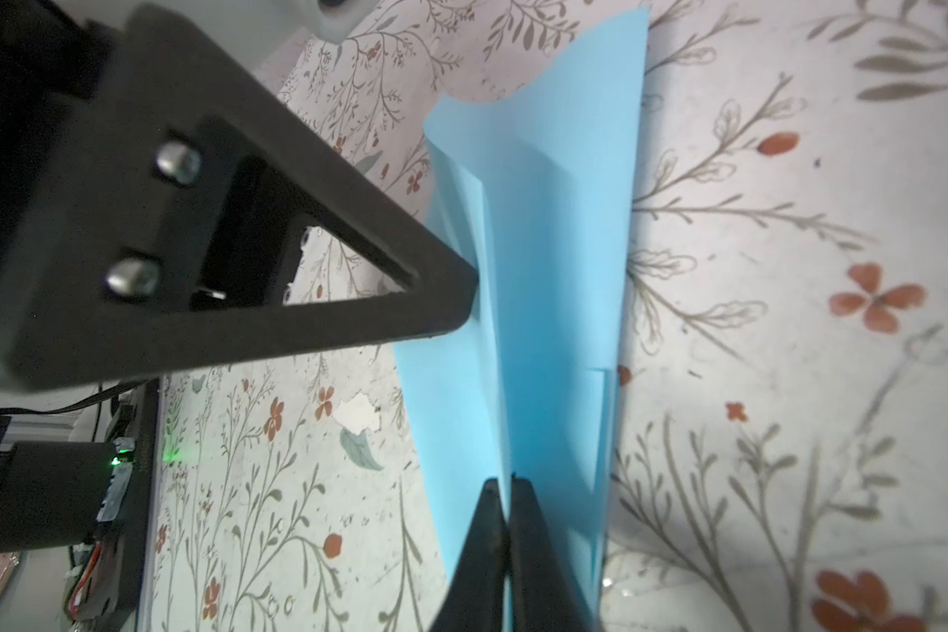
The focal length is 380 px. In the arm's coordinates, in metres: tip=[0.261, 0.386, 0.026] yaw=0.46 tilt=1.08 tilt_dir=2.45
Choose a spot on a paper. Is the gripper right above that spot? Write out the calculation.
Paper: at (510, 386)
Going straight down, the gripper lands at: (523, 500)
Gap right in the picture ≈ 0.002 m
Gap up in the picture ≈ 0.027 m
Picture right, in the arm's axes = (cos(yaw), sin(yaw)) = (cos(0.46), sin(0.46)) = (0.896, 0.444)
Picture up, in the arm's axes = (-sin(yaw), cos(yaw)) = (-0.444, 0.896)
Move = gap right · picture right + gap up · picture up = 0.002 · (0.896, 0.444) + 0.027 · (-0.444, 0.896) = (-0.010, 0.025) m
New position = tip + move = (0.261, 0.386) + (-0.010, 0.025) = (0.251, 0.411) m
Distance to move = √((-0.010)² + 0.025²) = 0.027 m
Lined up (within 0.02 m)? 0.027 ≥ 0.02, so no
